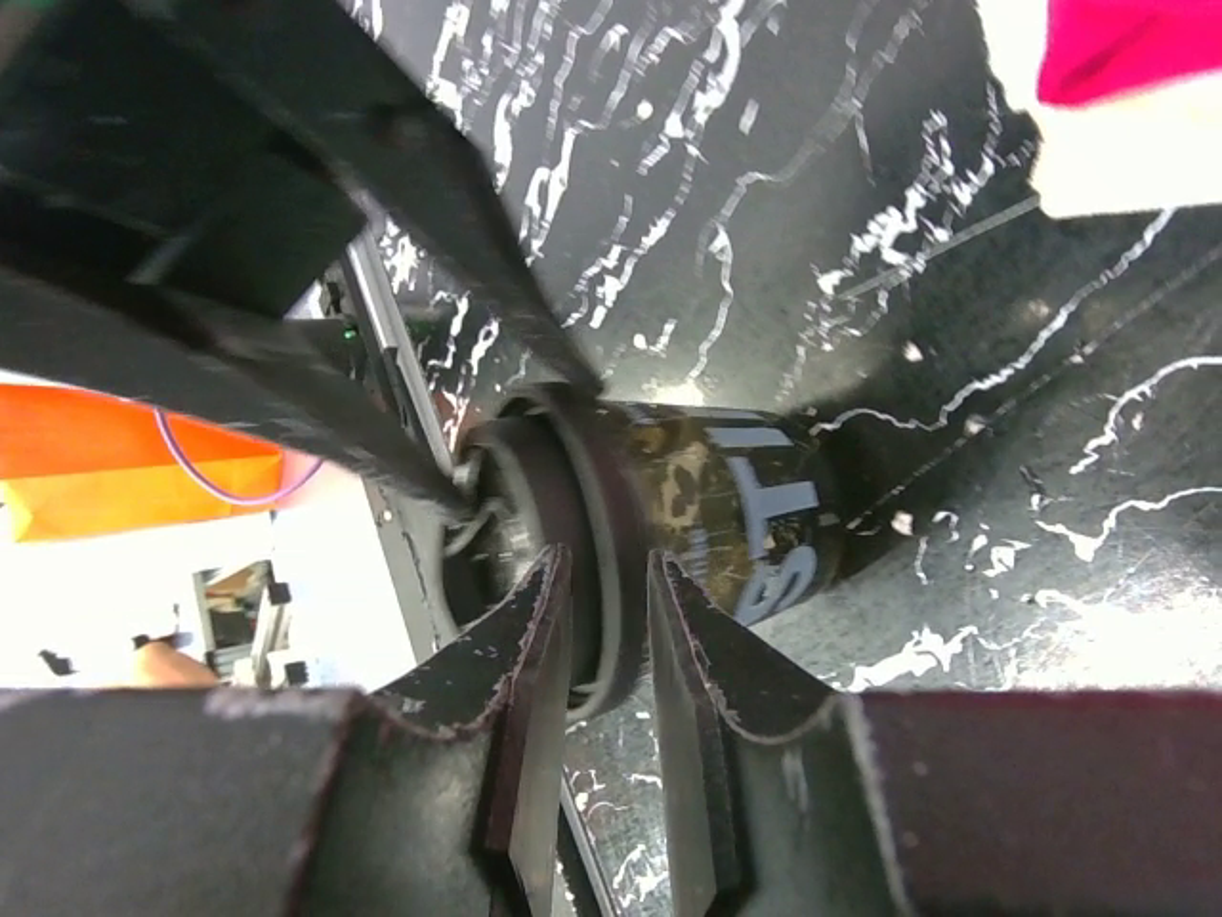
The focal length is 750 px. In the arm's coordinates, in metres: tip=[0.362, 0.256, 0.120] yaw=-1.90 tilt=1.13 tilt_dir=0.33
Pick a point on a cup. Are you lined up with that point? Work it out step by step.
Cup: at (764, 545)
Where the gripper would land if it went straight down: (913, 515)
Offset right in the image ≈ -0.015 m
Offset up in the image ≈ -0.006 m
Image right, in the arm's axes = (cos(yaw), sin(yaw)) = (cos(-1.90), sin(-1.90)) = (-0.323, -0.946)
Image up, in the arm's axes = (-sin(yaw), cos(yaw)) = (0.946, -0.323)
Move = offset right · image right + offset up · image up = -0.015 · (-0.323, -0.946) + (-0.006) · (0.946, -0.323) = (-0.001, 0.016) m
Goal = tip + move = (0.362, 0.256) + (-0.001, 0.016) = (0.361, 0.272) m
Distance to move = √((-0.001)² + 0.016²) = 0.016 m
Lined up (within 0.02 m)? 0.016 < 0.02, so yes
